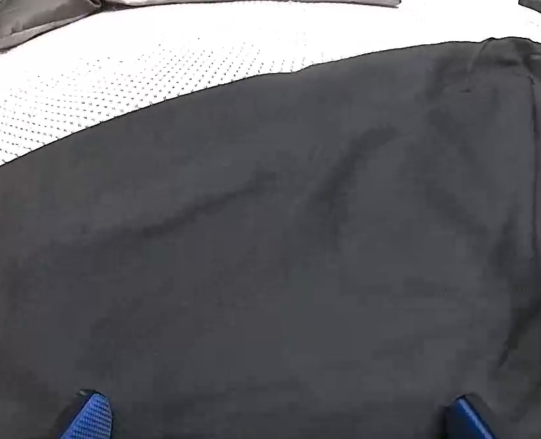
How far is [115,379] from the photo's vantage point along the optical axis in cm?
11.3

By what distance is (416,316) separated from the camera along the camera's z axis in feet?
0.43

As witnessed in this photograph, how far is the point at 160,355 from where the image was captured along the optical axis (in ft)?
0.39

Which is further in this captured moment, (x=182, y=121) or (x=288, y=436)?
(x=182, y=121)

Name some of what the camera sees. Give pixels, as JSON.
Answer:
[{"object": "white honeycomb bedsheet", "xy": [93, 85]}]

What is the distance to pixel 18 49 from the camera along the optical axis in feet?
1.53

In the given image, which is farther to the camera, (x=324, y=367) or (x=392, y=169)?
(x=392, y=169)

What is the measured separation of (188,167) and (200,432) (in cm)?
11.4

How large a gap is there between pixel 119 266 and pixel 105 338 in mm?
29

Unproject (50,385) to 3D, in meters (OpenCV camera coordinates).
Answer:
(-0.072, 0.051, 0.109)

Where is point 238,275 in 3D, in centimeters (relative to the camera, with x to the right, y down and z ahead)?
(-1.1, 2.0, 14.2)

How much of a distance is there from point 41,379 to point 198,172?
107mm

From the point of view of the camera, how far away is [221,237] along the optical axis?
0.503 feet

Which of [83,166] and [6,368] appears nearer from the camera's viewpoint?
[6,368]

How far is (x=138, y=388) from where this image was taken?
4.39 inches

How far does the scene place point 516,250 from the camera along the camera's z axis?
152mm

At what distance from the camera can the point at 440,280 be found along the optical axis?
14.2 cm

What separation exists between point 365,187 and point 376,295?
5.4 centimetres
